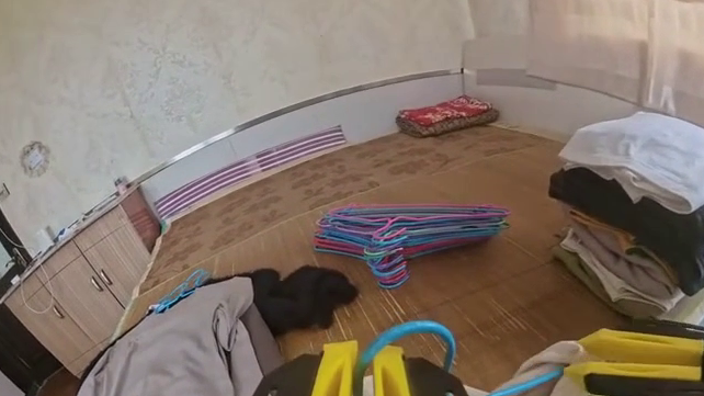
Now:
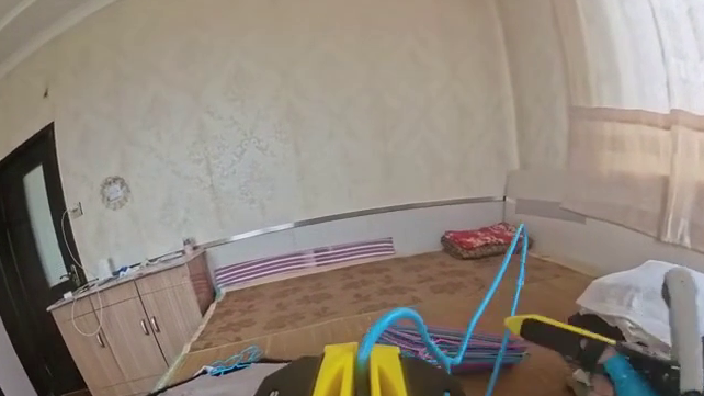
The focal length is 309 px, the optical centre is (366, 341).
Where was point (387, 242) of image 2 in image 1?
[336, 132]
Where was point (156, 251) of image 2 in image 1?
[90, 202]
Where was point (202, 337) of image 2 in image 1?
[150, 275]
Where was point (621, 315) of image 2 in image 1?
[618, 164]
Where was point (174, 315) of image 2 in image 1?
[121, 261]
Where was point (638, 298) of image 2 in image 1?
[636, 147]
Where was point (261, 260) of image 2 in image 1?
[201, 179]
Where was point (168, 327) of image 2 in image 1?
[119, 276]
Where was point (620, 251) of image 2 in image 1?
[597, 118]
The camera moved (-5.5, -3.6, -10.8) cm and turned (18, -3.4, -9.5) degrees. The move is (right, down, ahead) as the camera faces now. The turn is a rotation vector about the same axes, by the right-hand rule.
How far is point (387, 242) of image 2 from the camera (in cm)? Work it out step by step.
Match in image 1: (336, 132)
Lens distortion: too large to triangulate
Depth by eye ≈ 209.3 cm
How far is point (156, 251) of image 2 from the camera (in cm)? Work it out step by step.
Match in image 1: (90, 202)
Lens distortion: too large to triangulate
Depth by eye ≈ 178.3 cm
